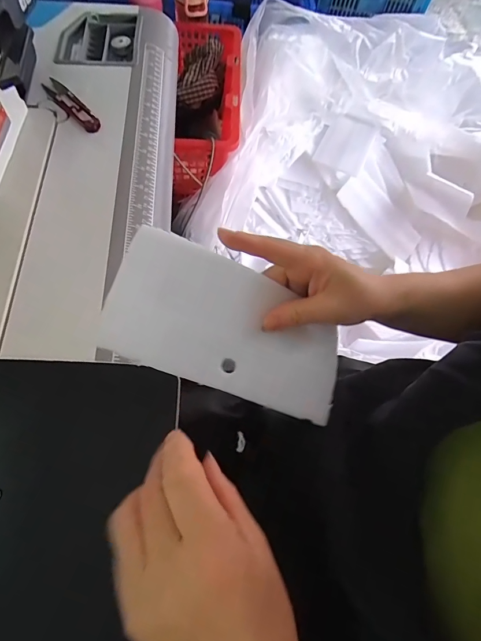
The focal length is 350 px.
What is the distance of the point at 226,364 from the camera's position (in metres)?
0.273

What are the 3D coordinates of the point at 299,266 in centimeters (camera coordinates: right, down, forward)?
(4.6, -4.2, 27.7)

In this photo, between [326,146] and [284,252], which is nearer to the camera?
[284,252]

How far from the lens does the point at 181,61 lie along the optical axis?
2.450 feet

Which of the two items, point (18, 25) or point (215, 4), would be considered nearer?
point (18, 25)

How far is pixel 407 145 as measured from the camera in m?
0.806

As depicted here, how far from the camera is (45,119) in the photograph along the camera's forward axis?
38.6 centimetres

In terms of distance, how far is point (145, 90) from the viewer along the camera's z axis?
419 mm

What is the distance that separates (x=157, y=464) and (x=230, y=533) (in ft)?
0.173

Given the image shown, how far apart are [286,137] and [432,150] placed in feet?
1.256

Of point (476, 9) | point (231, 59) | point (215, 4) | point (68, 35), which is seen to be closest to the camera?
point (68, 35)

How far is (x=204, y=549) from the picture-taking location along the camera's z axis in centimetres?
15.8

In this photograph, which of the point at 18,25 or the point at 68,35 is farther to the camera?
the point at 68,35

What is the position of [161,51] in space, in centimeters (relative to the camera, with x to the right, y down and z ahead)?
(-10.3, -34.8, 46.3)

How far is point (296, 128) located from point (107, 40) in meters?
0.364

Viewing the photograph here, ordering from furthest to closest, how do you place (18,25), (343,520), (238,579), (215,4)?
(215,4) → (18,25) → (343,520) → (238,579)

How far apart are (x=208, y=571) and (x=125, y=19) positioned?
62.1 cm

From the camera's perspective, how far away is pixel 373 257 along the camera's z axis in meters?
0.754

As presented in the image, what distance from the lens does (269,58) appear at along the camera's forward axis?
769 millimetres

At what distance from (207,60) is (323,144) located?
0.911 ft

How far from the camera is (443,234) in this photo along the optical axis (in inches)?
31.41

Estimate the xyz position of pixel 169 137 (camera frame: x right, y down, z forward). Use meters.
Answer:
(-0.083, -0.214, 0.417)

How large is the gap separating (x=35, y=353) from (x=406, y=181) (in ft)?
2.701
